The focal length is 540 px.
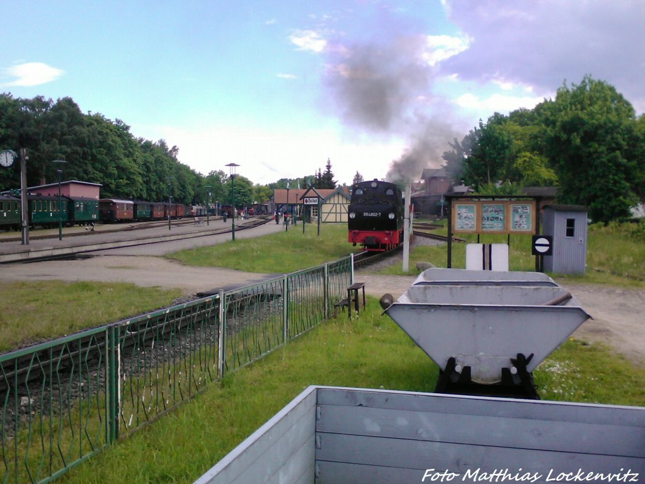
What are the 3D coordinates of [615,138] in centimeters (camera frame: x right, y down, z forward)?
(1846, -652, 3428)

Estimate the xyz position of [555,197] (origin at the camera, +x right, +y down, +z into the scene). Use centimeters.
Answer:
(1829, -349, 4278)

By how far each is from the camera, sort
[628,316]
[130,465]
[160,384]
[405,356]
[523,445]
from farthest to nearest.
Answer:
1. [628,316]
2. [405,356]
3. [160,384]
4. [130,465]
5. [523,445]

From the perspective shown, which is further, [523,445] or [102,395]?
[102,395]

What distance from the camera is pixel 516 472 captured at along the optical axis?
3.26m

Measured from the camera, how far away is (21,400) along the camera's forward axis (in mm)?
6340

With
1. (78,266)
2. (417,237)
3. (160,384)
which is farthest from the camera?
(417,237)

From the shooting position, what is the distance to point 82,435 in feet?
16.4

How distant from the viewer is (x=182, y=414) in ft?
17.7

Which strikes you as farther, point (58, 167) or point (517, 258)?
point (58, 167)

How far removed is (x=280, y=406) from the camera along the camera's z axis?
567 cm

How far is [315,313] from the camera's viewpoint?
10.3 meters

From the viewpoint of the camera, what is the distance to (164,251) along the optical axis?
25078mm

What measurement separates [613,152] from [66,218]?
4068cm

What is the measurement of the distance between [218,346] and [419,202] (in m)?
66.7

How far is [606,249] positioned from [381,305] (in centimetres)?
1784

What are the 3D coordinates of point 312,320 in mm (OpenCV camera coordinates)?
(-181, 1457, 10117)

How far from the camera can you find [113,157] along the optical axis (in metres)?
68.4

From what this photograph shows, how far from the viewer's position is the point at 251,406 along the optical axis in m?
5.64

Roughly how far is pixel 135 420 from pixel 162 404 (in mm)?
513

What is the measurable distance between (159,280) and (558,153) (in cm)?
3080

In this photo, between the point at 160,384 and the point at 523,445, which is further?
the point at 160,384

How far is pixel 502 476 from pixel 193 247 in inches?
963
